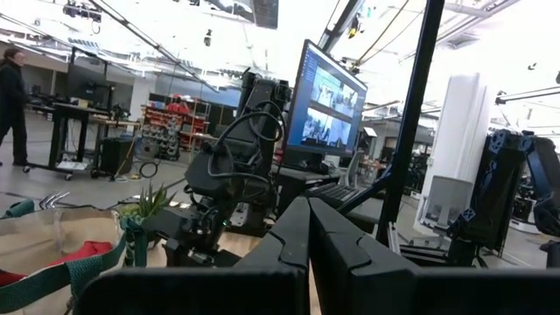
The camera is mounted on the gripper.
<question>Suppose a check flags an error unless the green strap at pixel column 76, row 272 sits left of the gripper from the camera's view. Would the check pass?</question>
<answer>yes</answer>
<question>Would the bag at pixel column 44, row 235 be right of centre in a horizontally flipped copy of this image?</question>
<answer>yes</answer>
